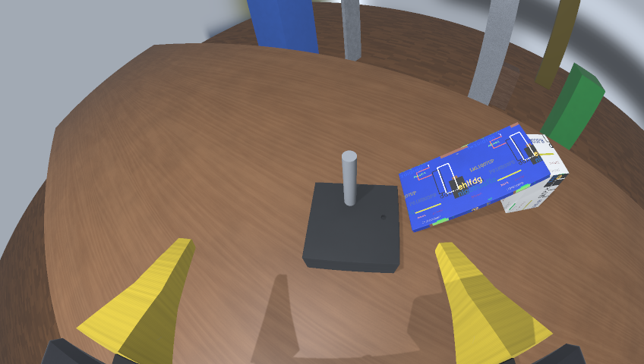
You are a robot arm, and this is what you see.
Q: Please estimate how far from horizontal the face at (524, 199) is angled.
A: 90°.
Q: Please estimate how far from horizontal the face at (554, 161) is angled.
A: 0°.
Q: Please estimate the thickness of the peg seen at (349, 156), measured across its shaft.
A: 1.0 centimeters.
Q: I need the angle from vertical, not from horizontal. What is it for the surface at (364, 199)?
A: 90°.
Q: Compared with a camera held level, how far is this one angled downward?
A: 53°.
